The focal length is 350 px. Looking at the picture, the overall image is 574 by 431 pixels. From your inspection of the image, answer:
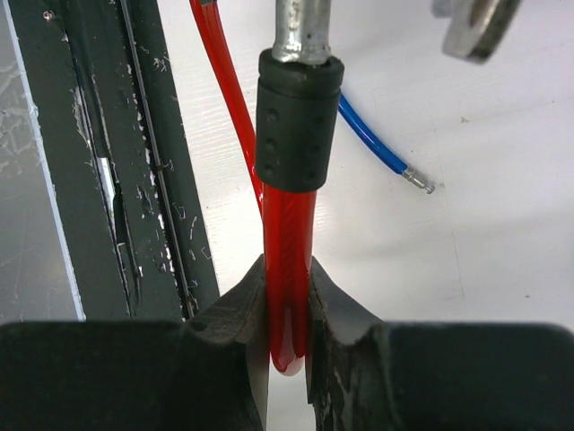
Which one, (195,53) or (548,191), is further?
(195,53)

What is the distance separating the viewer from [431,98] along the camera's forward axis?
0.32m

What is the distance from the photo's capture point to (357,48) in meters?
0.33

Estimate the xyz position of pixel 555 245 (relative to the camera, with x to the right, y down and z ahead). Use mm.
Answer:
(240, 24, 314)

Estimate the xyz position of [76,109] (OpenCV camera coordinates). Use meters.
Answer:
(-0.230, -0.119, 0.375)

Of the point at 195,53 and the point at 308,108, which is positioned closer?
the point at 308,108

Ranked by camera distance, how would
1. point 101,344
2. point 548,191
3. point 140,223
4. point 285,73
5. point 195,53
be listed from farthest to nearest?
point 140,223
point 195,53
point 548,191
point 285,73
point 101,344

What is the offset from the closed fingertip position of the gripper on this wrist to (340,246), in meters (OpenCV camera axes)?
(0.050, 0.008, 0.196)

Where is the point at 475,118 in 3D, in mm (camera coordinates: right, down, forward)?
(169, -91, 316)

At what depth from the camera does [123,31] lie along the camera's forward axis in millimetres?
366

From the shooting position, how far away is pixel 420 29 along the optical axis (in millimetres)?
317

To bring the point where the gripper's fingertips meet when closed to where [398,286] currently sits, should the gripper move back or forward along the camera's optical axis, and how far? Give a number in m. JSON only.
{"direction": "forward", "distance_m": 0.190}

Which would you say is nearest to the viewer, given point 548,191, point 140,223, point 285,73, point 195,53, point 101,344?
point 101,344

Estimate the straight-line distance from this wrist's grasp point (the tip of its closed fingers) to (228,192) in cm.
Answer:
22.5

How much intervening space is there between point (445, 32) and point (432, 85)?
4.8 centimetres

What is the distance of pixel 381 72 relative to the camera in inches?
12.83

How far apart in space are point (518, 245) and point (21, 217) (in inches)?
20.72

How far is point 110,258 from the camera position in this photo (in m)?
0.38

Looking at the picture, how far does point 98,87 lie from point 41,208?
5.95 inches

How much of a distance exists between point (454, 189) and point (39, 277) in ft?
1.51

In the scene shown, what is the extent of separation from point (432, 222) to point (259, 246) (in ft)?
0.56

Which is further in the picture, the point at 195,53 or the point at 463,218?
the point at 195,53

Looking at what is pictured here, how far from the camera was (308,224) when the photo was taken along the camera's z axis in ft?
0.28

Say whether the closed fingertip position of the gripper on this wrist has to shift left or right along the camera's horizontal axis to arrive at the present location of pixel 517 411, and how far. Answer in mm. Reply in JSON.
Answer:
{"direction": "right", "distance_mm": 20}

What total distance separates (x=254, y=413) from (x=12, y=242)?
45.7cm

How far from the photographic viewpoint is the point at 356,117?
0.32 m

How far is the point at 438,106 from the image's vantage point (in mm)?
320
